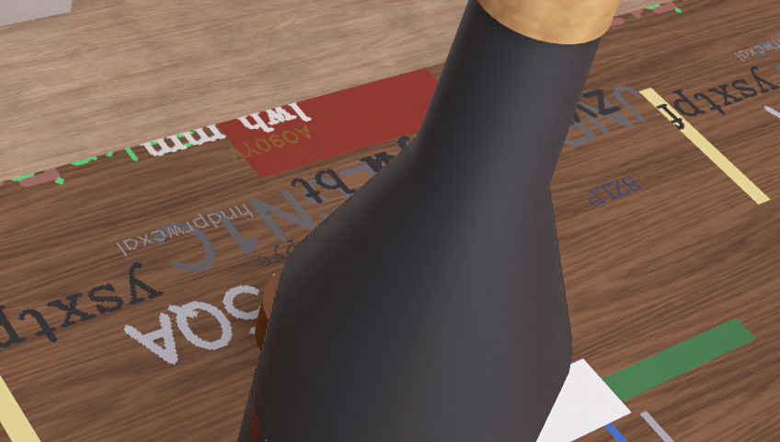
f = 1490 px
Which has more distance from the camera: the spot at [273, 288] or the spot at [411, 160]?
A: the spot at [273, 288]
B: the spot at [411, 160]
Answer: A
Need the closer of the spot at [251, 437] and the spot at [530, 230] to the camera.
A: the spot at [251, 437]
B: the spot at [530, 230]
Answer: B
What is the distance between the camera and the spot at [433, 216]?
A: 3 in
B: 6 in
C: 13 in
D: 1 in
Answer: C
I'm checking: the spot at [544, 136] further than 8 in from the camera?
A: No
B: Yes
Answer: B
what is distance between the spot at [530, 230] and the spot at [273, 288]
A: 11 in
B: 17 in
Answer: A
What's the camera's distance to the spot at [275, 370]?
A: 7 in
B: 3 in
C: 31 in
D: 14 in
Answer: D
